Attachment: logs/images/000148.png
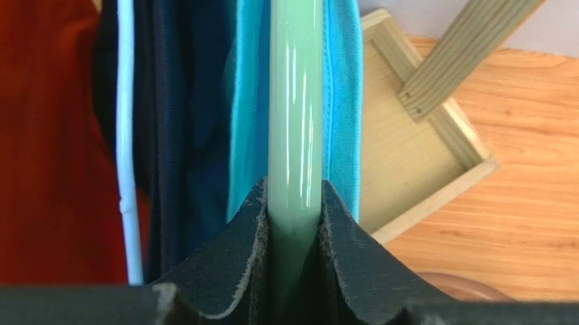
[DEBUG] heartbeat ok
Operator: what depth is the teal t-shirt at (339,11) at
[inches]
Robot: 5.5
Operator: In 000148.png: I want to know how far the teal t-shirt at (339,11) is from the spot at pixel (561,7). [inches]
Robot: 23.2
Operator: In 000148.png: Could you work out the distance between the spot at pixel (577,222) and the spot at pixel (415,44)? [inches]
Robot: 11.8
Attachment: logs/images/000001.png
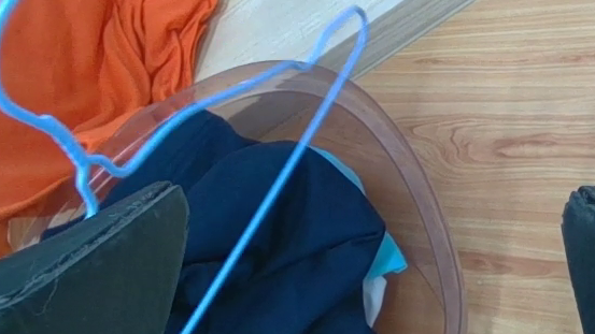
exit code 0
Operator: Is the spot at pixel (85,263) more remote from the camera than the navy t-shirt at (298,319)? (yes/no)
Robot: No
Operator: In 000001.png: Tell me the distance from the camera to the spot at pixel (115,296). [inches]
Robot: 4.7
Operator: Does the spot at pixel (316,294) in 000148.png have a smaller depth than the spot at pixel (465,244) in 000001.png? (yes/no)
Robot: Yes
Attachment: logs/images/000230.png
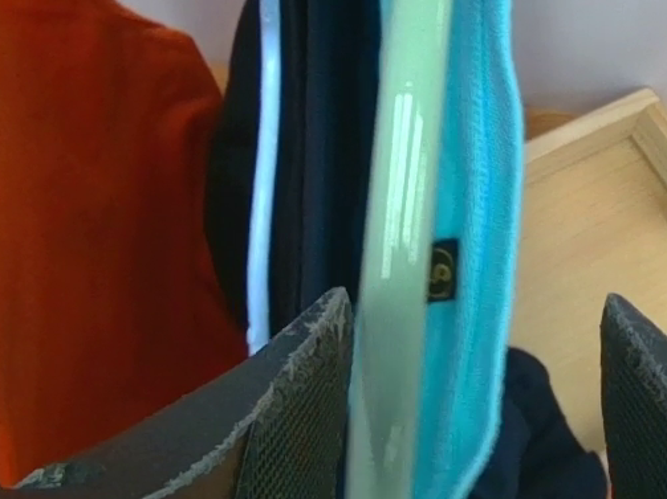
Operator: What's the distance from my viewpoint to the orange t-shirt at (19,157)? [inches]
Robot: 13.1
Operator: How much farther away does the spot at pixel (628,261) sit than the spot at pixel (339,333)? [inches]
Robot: 20.3
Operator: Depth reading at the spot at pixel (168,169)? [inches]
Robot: 19.5
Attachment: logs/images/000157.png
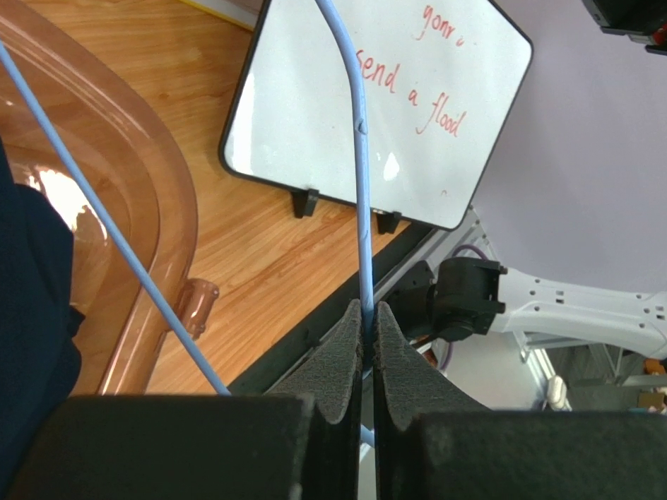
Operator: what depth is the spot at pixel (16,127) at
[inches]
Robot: 14.2
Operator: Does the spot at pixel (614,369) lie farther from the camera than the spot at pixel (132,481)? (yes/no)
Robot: Yes
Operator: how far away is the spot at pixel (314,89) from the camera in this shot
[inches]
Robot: 18.4
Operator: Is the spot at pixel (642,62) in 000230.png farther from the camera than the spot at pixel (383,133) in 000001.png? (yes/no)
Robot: Yes
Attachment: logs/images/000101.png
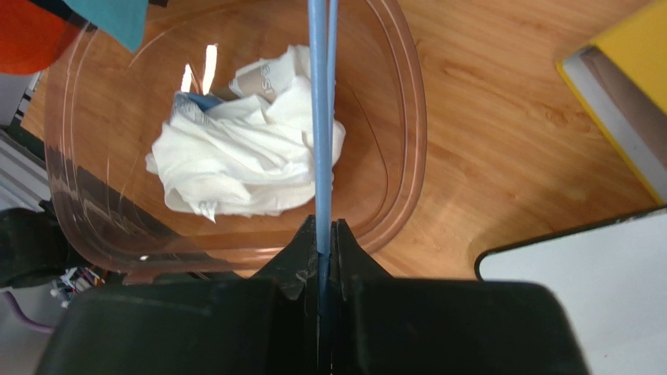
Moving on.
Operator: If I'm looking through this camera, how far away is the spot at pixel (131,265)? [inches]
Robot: 14.6
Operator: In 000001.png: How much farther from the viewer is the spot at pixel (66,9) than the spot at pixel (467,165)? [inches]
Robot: 8.9
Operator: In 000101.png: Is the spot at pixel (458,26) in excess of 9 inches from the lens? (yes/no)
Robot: Yes
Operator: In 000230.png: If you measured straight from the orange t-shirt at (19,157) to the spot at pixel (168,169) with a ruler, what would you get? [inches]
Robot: 6.4
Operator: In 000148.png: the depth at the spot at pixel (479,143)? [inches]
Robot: 23.4
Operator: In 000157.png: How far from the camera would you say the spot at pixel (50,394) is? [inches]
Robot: 10.5
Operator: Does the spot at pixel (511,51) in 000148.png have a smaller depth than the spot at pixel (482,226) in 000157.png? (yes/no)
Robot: Yes
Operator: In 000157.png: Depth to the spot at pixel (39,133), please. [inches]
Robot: 14.6
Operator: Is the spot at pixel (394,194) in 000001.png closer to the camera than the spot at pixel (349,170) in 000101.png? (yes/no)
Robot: No
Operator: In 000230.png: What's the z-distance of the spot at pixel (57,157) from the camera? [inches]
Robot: 15.1
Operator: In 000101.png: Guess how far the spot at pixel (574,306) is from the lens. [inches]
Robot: 11.9
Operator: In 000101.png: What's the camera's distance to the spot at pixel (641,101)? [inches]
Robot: 13.6
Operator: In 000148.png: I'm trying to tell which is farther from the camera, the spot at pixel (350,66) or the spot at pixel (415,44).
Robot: spot at pixel (415,44)
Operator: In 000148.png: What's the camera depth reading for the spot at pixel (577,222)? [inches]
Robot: 24.9
